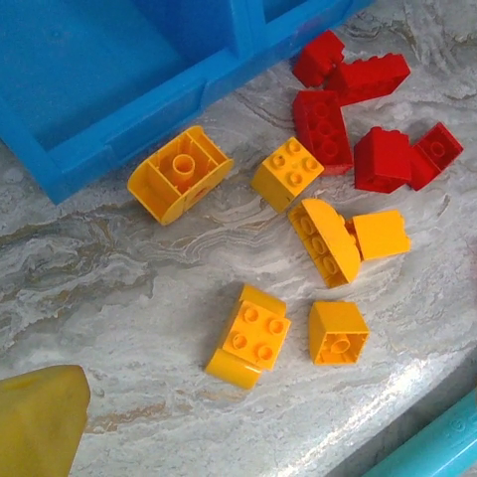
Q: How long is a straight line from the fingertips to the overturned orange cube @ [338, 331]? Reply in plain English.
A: From the end effector fingertips to the overturned orange cube @ [338, 331] it is 16.2 cm.
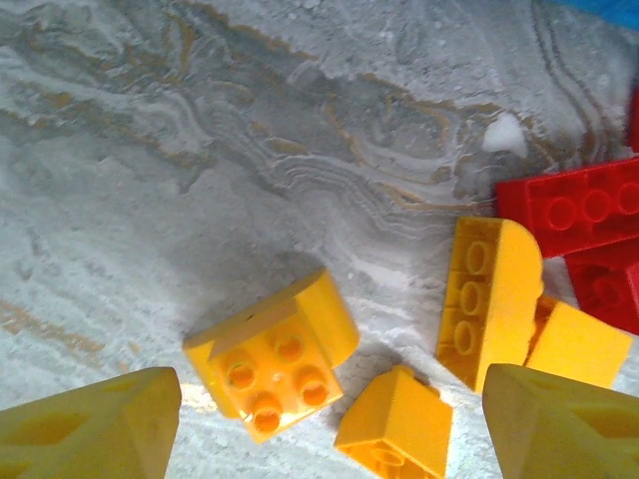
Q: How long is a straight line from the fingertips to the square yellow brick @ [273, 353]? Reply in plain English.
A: From the end effector fingertips to the square yellow brick @ [273, 353] it is 3.1 cm.
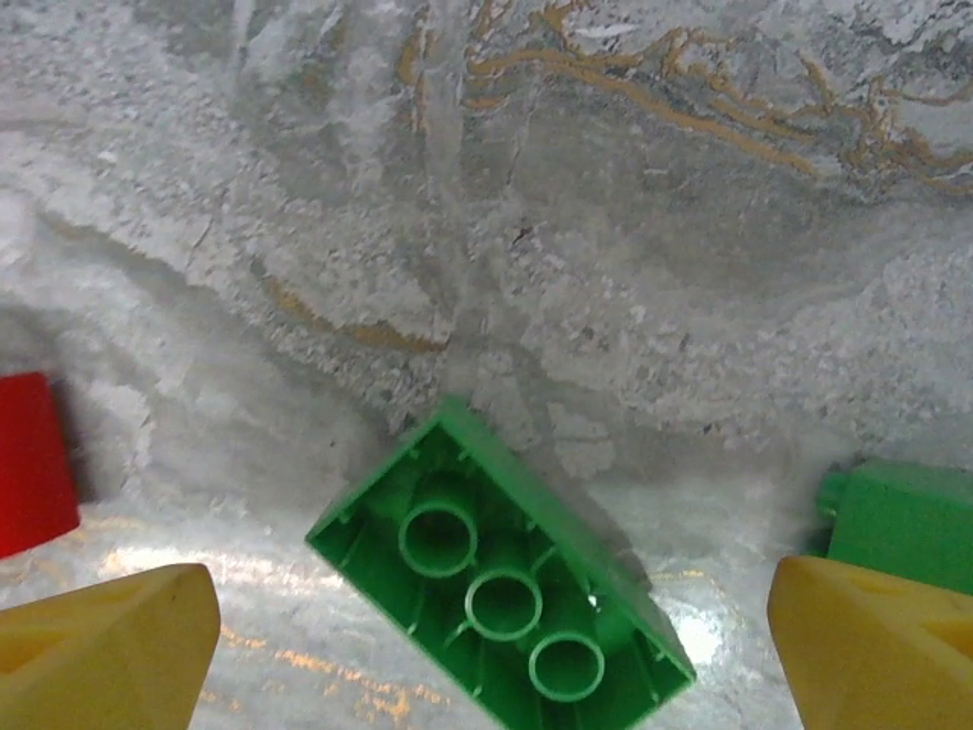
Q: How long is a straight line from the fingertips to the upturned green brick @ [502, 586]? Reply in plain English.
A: From the end effector fingertips to the upturned green brick @ [502, 586] it is 1.3 cm.
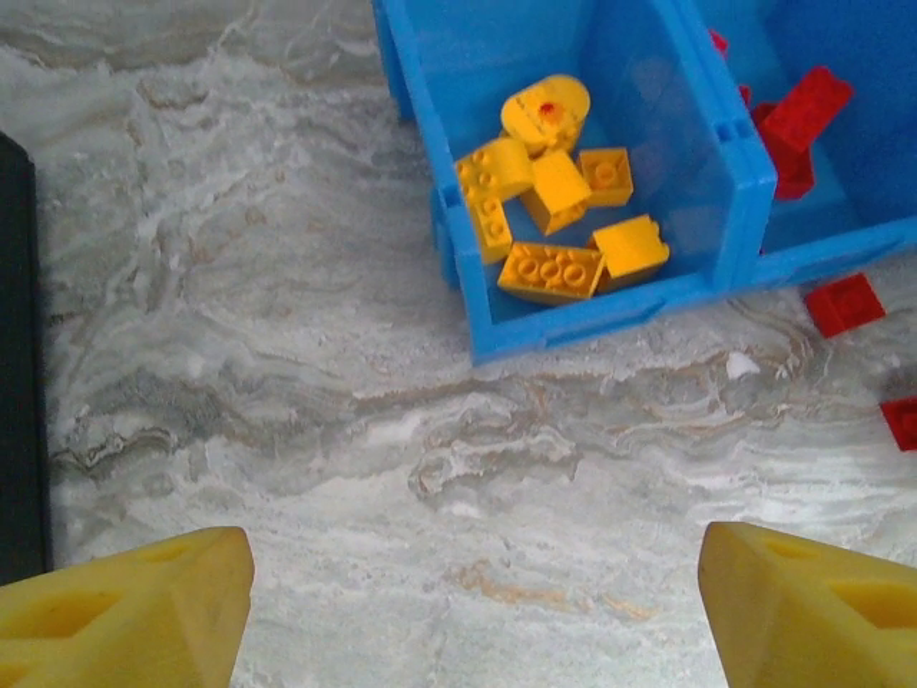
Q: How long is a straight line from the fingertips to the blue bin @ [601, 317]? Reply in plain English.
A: From the end effector fingertips to the blue bin @ [601, 317] it is 23.9 cm.
